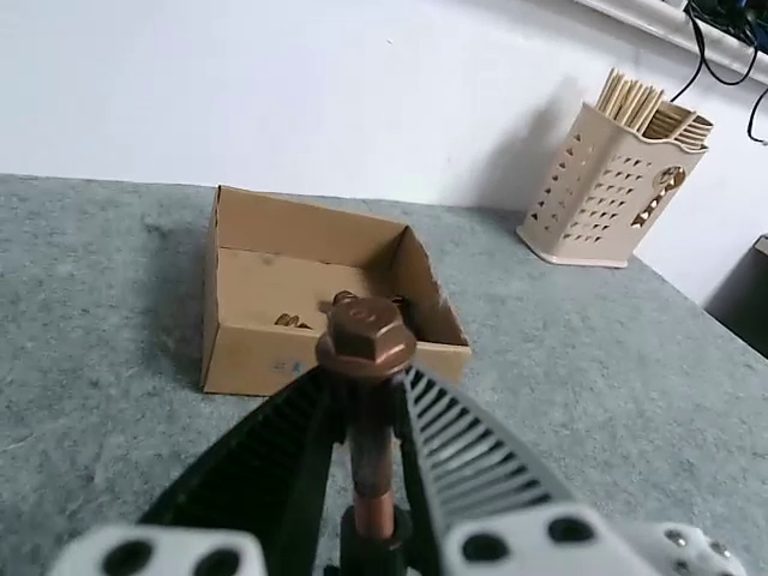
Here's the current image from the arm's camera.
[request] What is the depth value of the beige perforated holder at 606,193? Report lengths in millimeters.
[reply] Approximately 566 mm.
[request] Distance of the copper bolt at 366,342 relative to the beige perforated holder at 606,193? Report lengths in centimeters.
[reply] Approximately 53.0 cm.
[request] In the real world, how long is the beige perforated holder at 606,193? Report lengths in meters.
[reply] Approximately 0.202 m.
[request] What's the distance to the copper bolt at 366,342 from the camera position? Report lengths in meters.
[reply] Approximately 0.104 m.
